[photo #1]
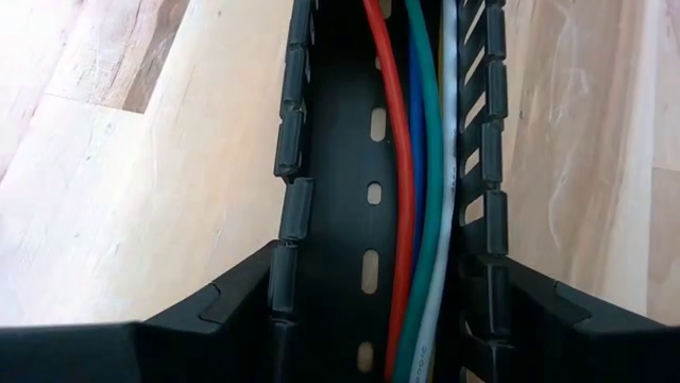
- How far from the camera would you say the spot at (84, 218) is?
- 11.9 cm
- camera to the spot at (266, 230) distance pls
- 11.4 cm
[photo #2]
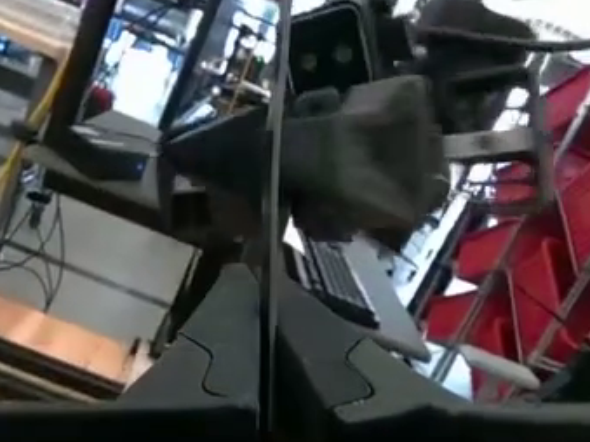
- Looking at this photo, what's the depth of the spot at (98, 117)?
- 103.8 cm
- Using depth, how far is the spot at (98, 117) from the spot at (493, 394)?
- 156.1 cm
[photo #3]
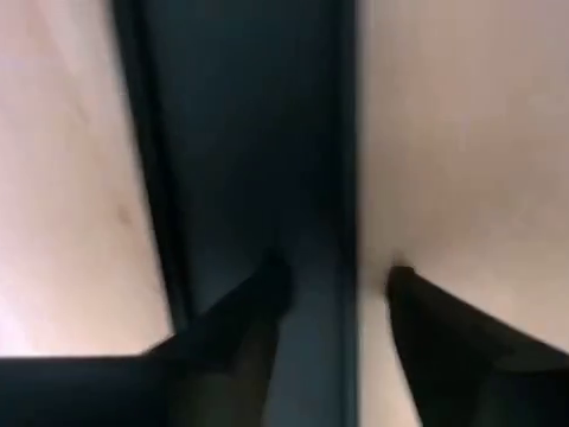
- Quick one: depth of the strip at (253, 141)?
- 9.7 cm
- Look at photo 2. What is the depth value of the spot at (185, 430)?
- 3.5 cm
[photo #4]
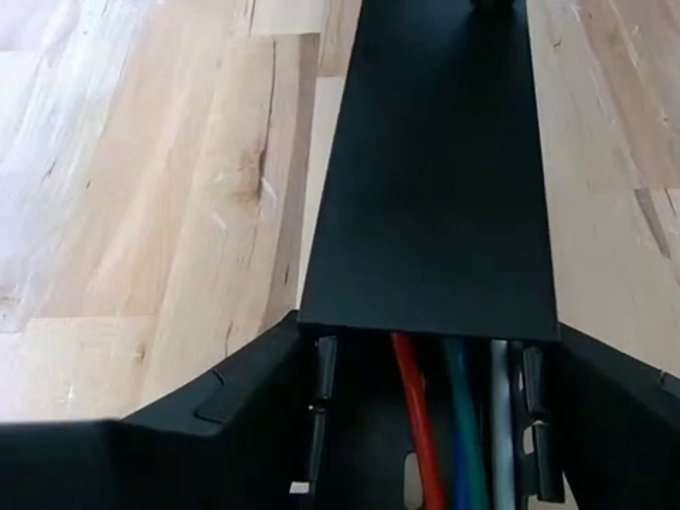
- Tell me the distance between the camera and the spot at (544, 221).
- 9.4 cm
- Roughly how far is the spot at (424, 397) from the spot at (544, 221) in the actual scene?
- 4.7 cm
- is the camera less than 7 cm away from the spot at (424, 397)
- no
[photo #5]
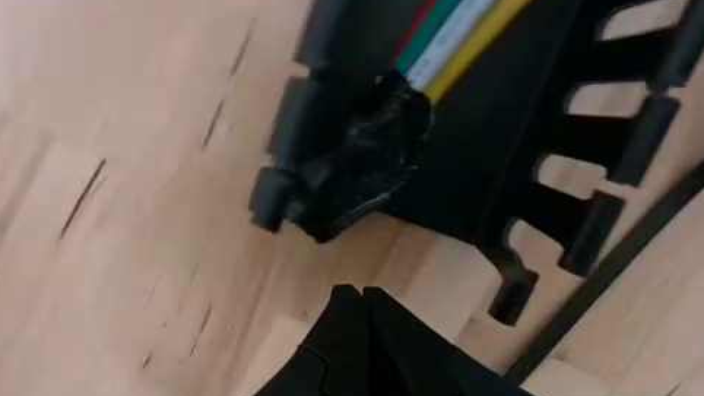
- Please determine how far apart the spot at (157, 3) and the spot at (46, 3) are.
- 2.5 cm
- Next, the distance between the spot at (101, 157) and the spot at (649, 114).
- 11.2 cm
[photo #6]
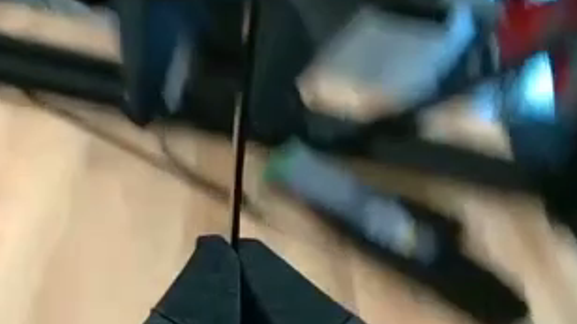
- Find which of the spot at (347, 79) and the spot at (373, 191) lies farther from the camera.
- the spot at (347, 79)
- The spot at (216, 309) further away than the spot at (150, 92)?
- no
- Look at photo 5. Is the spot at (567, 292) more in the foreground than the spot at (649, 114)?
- no
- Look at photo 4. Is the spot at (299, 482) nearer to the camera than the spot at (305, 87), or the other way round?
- the spot at (299, 482)
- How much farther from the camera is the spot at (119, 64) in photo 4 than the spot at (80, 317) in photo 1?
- 11.2 cm
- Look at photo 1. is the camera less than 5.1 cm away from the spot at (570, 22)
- no
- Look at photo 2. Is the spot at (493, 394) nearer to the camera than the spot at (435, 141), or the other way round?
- the spot at (435, 141)
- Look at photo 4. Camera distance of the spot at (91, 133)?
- 20.0 cm
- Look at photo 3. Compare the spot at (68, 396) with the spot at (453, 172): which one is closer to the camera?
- the spot at (68, 396)
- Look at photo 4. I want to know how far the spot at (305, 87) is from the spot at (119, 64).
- 9.1 cm
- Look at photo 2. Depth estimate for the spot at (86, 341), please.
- 75.0 cm
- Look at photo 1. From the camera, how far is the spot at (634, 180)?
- 11.1 cm
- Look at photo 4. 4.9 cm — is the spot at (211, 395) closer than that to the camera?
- no
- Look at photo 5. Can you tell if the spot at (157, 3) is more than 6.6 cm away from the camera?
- yes
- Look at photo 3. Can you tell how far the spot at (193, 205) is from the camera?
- 10.3 cm
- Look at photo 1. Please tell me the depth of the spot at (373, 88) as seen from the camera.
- 11.5 cm
